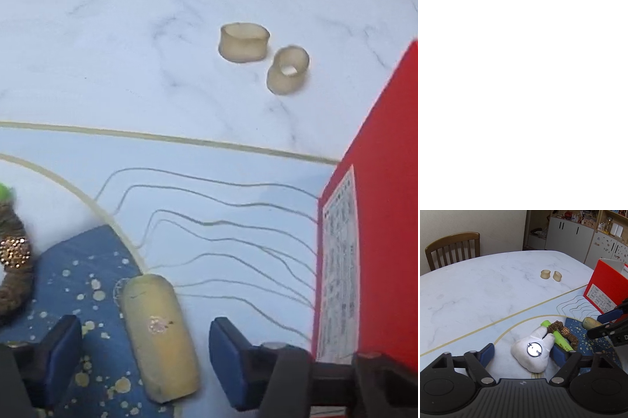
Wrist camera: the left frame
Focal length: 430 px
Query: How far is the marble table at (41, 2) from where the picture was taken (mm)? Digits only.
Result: 280
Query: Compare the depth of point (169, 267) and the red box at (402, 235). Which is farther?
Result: point (169, 267)
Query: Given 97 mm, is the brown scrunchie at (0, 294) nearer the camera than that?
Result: no
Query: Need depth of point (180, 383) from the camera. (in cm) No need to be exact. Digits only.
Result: 15
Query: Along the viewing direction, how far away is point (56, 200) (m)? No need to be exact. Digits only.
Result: 0.20
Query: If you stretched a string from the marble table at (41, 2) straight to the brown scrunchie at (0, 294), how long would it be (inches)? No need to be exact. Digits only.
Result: 9
